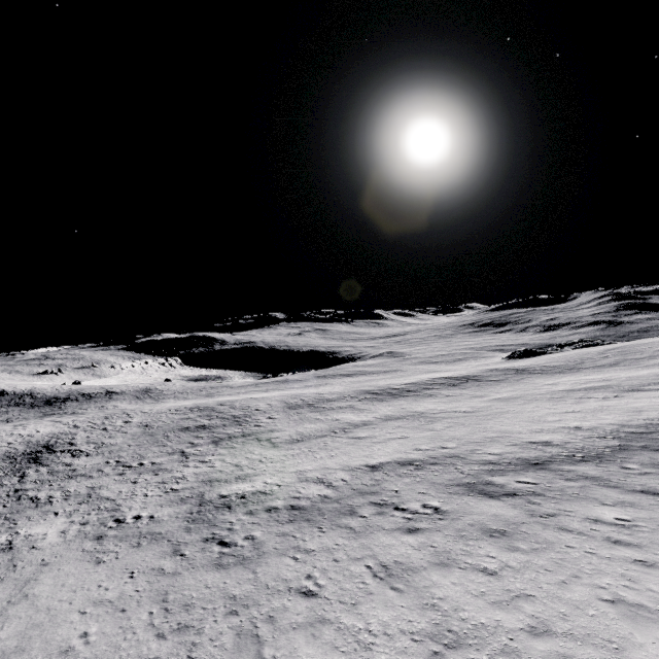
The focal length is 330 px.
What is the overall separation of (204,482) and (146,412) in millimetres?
32192

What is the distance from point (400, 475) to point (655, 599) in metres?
10.9

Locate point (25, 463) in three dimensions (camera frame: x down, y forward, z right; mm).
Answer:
(12693, 31125, -28742)

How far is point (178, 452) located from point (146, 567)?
61.6ft

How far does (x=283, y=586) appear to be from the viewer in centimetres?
1041

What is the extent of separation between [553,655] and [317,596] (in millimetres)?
5853

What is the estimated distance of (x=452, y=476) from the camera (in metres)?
16.5

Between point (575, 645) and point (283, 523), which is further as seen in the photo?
point (283, 523)

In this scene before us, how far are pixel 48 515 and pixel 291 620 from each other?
68.1 feet

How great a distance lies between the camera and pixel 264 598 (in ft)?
32.8

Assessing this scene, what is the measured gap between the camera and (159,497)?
2103 cm

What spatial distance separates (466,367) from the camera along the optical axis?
7862 centimetres

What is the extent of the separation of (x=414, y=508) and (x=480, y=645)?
6.64 meters

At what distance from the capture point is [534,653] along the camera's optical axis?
6.91 meters

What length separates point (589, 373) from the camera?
41.8 m

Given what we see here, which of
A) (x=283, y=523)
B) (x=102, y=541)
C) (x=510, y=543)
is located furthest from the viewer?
(x=102, y=541)

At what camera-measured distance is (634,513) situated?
1107 centimetres

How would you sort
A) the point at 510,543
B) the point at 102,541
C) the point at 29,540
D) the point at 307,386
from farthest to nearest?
the point at 307,386 > the point at 29,540 > the point at 102,541 > the point at 510,543

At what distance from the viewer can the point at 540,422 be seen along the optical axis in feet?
75.6

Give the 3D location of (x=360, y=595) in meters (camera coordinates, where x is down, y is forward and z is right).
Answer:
(7.60, 9.41, 0.90)

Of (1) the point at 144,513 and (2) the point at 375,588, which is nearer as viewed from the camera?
(2) the point at 375,588

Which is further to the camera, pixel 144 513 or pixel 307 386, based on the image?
pixel 307 386

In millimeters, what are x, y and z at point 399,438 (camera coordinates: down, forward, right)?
(8386, 25438, 5366)
